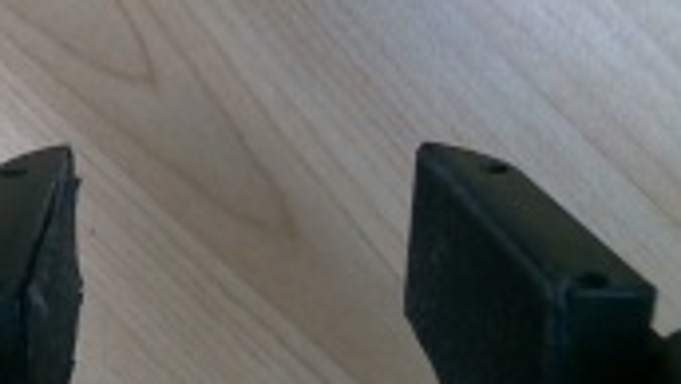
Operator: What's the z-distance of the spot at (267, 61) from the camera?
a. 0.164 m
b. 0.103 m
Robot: a
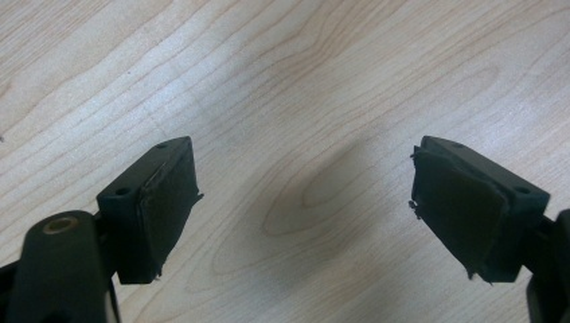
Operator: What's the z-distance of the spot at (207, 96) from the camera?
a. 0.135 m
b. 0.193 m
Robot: a
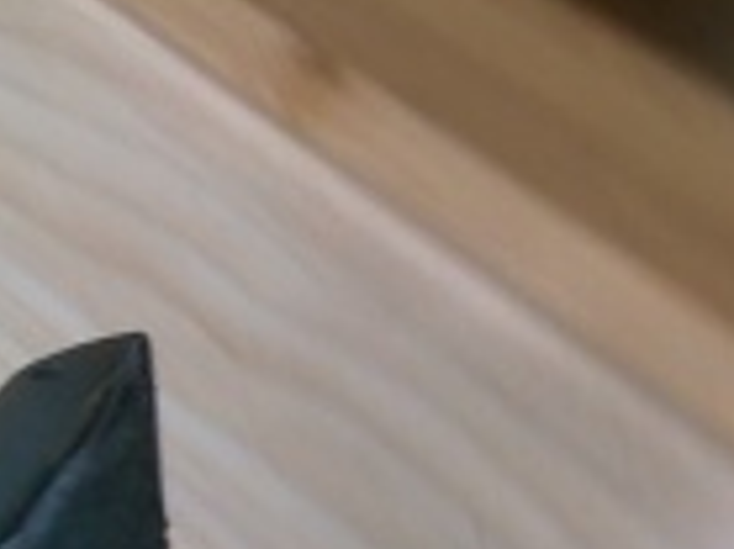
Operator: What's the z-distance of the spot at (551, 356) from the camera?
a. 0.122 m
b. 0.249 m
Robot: b
